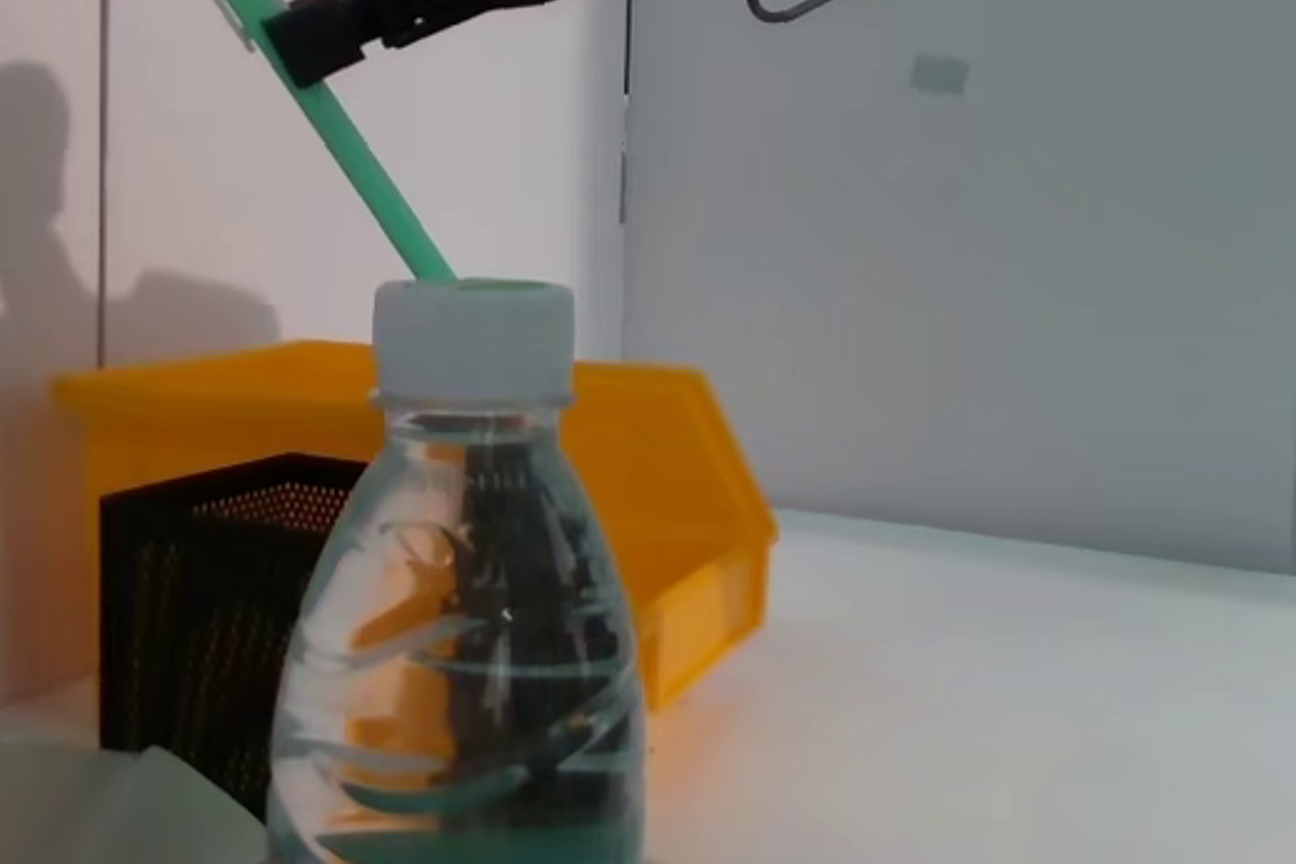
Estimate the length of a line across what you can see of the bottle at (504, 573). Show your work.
Physical span ≈ 4.6 cm
Edges: (315, 573), (615, 573)
Span in pixels = 615 - 315 = 300 px
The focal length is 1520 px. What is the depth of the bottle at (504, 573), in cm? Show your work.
Distance from the camera = focal length × physical span / span in pixels = 1520 × 4.6 / 300 = 23.3 cm
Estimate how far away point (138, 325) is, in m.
0.60
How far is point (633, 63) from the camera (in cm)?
96.1
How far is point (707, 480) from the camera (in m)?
0.59
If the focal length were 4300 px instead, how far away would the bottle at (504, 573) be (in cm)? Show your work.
Distance from the camera = focal length × physical span / span in pixels = 4300 × 4.6 / 300 = 65.9 cm
